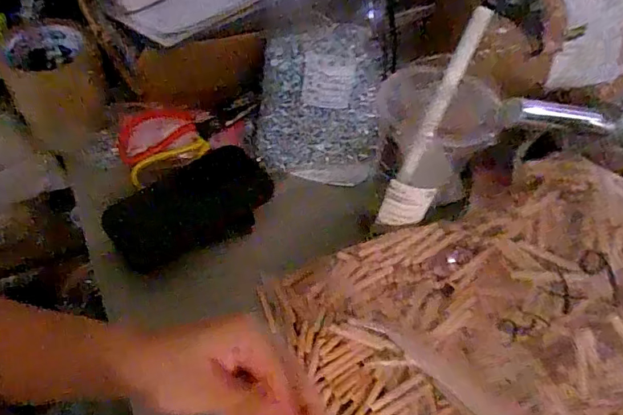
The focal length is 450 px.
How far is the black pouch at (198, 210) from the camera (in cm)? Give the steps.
Endpoints: (115, 251), (269, 173)
Actual size ≈ 20.2 cm
Apparent size = √((269 − 115)² + (251 − 173)²) = 173 px
Distance = focal length × actual size / apparent size = 450 × 20.2 / 173 = 52.5 cm
